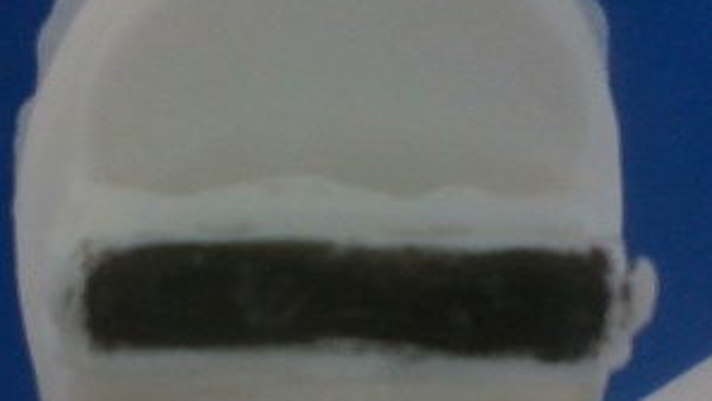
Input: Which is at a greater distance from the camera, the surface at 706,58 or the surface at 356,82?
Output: The surface at 706,58
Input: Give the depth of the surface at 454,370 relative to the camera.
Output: Roughly 87 mm
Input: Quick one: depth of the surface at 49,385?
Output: Roughly 87 mm
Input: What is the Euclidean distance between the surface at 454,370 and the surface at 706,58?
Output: Roughly 84 mm
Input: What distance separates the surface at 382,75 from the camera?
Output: Roughly 90 mm
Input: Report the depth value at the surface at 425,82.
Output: Roughly 91 mm
